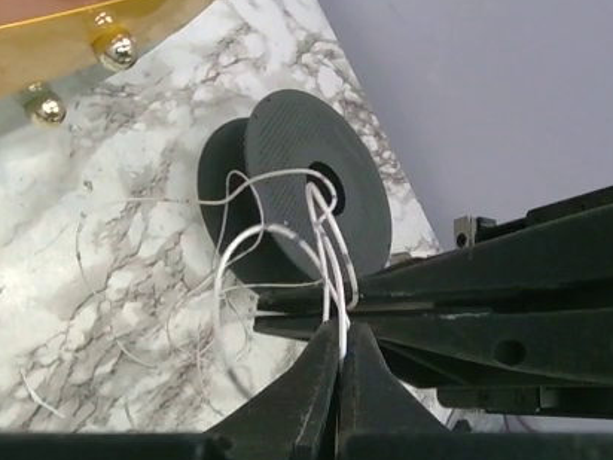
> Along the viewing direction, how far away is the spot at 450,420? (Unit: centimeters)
70.4 centimeters
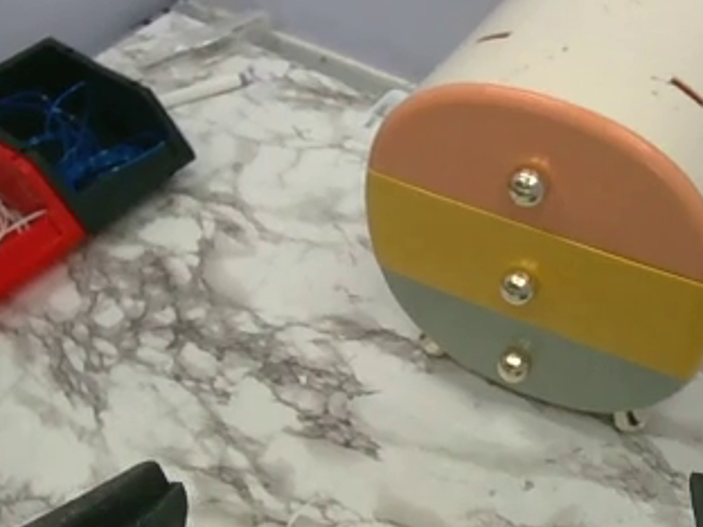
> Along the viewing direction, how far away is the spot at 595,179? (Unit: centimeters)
45.1 centimeters
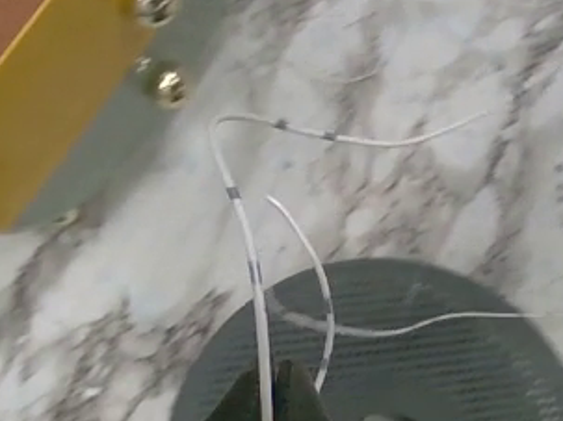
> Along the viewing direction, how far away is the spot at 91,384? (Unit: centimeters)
38.8 centimeters
